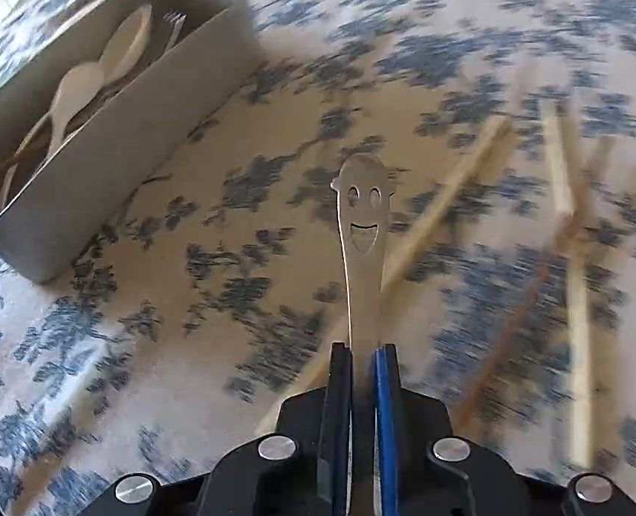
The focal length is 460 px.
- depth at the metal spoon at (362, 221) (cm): 13.0
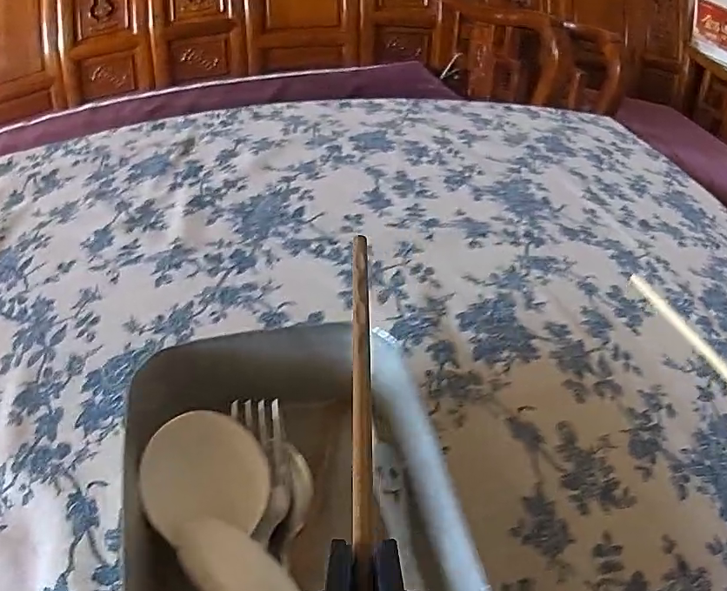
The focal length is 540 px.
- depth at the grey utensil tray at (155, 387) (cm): 22.6
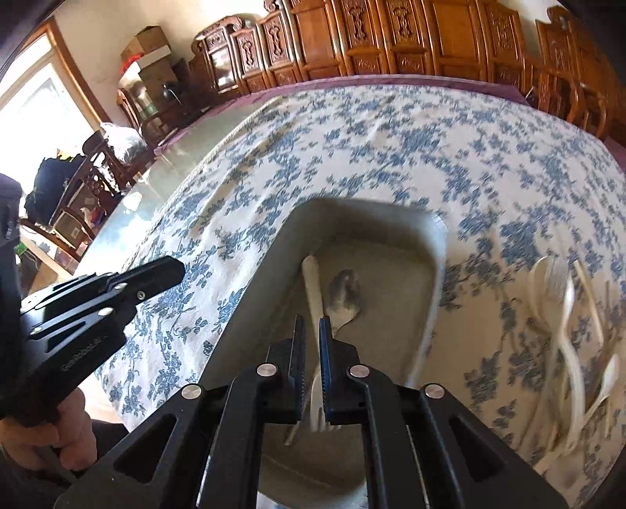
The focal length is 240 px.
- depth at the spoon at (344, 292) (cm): 19.2
